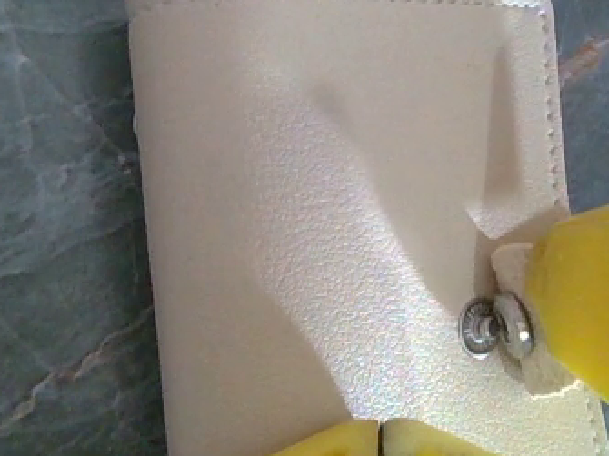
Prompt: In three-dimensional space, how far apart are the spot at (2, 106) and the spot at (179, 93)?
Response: 2.1 cm.

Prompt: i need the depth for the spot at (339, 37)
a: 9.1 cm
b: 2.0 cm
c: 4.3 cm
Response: a

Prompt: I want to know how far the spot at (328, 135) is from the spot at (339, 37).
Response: 1.3 cm.

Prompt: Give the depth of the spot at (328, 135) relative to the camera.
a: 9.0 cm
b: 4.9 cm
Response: a

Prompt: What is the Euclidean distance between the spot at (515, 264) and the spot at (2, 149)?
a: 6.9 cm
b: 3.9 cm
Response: a

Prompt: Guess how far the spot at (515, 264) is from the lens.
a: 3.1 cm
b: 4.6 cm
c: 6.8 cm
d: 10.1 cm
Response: d

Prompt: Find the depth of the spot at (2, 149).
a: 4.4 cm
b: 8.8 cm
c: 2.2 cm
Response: b

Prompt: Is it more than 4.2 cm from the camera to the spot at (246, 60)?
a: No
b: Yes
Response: b

